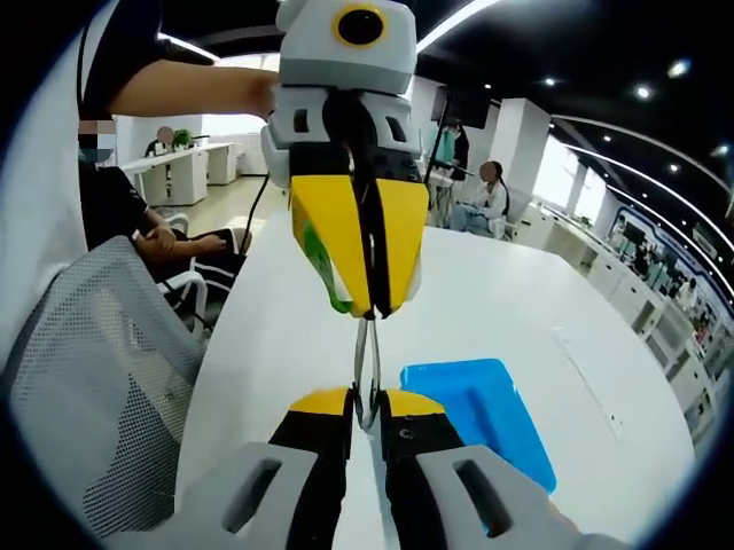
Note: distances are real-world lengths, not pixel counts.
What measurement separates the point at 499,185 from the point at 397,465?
95.97 inches

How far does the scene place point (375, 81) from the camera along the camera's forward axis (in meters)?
0.106

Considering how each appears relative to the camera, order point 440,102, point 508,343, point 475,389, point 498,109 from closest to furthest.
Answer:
point 475,389
point 508,343
point 440,102
point 498,109

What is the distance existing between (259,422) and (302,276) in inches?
9.67

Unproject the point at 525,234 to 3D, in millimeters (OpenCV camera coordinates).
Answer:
(2111, -613, 2735)

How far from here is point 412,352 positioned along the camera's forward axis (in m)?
0.293

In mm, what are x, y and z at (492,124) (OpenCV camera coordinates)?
(2333, -2946, 3447)

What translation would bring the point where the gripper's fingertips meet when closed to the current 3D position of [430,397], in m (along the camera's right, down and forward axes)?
(0.062, 0.065, 0.108)

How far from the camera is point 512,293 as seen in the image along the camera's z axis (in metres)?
0.470

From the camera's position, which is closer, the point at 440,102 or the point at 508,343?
the point at 508,343

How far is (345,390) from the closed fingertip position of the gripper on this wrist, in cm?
3.1

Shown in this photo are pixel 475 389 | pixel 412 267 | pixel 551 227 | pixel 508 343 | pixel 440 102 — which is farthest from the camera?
pixel 551 227

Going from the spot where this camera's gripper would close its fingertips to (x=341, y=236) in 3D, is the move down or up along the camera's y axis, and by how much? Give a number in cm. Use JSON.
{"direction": "up", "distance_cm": 7.6}

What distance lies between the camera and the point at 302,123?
0.303 feet

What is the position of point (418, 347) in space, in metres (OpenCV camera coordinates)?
(0.063, 0.088, 0.301)

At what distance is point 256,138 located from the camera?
336.8cm

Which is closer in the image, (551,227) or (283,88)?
(283,88)

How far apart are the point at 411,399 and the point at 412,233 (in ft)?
0.224

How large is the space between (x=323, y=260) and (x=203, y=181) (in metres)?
3.597

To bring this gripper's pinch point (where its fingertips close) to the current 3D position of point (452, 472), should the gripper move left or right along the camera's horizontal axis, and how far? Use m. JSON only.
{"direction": "right", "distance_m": 0.018}

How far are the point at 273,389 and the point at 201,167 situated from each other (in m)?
3.441

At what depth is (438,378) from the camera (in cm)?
22.2

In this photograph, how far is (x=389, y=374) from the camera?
0.259 metres

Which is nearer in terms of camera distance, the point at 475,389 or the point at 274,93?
the point at 274,93

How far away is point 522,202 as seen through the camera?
205.1 cm

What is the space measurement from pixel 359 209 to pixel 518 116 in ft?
14.512

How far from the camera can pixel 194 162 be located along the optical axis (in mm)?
2186
